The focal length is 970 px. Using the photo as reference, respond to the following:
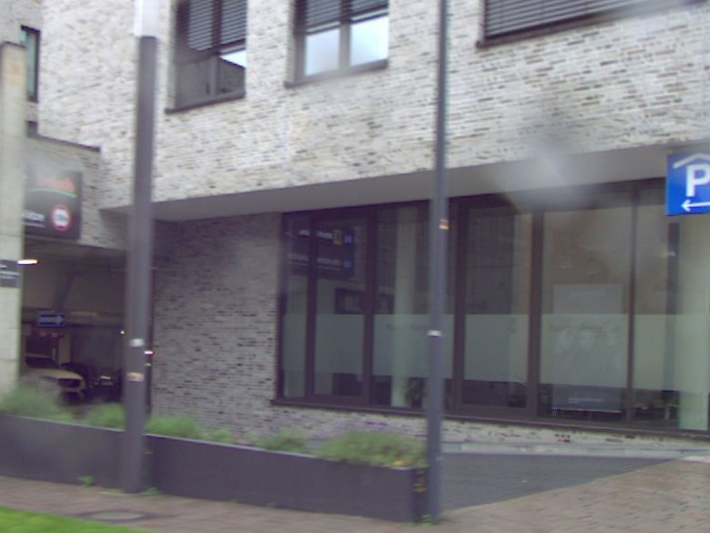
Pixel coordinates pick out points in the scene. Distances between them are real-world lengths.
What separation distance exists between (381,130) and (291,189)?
230cm

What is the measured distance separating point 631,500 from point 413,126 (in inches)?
260

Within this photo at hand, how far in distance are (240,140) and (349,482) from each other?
9.16 m

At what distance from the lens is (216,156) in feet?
54.1

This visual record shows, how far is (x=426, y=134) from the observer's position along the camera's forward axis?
14258 millimetres

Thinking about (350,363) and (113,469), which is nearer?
(113,469)

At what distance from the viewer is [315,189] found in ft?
53.6

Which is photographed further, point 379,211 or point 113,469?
point 379,211

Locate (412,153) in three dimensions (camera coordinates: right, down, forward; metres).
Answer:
(0.74, -1.52, 14.33)

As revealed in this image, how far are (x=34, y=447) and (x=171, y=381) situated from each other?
887cm

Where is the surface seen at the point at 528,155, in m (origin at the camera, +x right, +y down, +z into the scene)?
(2.16, -1.37, 13.55)

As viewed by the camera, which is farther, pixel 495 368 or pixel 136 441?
pixel 495 368

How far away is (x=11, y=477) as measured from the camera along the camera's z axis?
10.6 meters

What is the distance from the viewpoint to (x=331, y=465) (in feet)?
26.7

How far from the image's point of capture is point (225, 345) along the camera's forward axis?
61.8ft

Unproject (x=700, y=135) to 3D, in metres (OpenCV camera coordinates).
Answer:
(3.89, -1.43, 12.48)

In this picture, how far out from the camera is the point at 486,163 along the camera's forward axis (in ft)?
46.3

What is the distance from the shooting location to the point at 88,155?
708 inches

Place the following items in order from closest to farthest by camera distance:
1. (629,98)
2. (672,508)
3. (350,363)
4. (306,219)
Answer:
1. (672,508)
2. (629,98)
3. (306,219)
4. (350,363)

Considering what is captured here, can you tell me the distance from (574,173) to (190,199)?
21.3 feet

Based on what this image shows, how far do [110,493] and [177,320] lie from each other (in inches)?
423

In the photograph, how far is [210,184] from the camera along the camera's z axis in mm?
16542

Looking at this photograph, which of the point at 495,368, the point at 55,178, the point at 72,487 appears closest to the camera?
the point at 72,487
